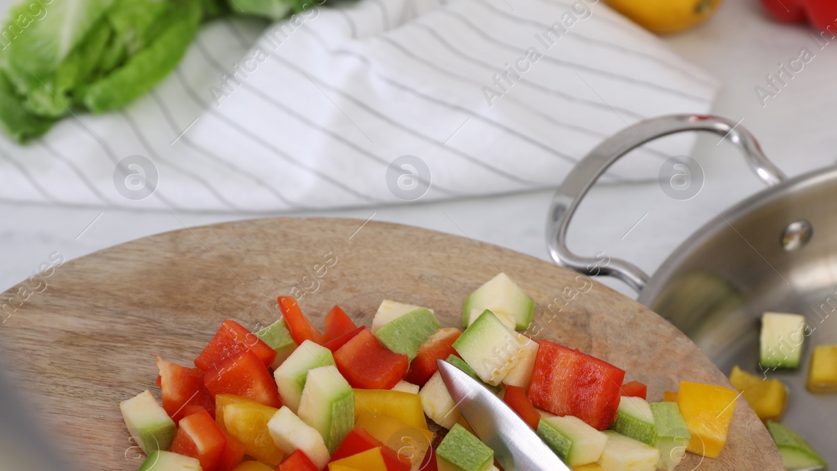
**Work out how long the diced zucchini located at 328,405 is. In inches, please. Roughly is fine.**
about 1 inch

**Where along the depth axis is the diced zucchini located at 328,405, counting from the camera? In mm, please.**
about 436 millimetres

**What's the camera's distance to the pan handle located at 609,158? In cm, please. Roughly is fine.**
about 56 centimetres

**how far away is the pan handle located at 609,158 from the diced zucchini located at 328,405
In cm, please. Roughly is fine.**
about 18 centimetres

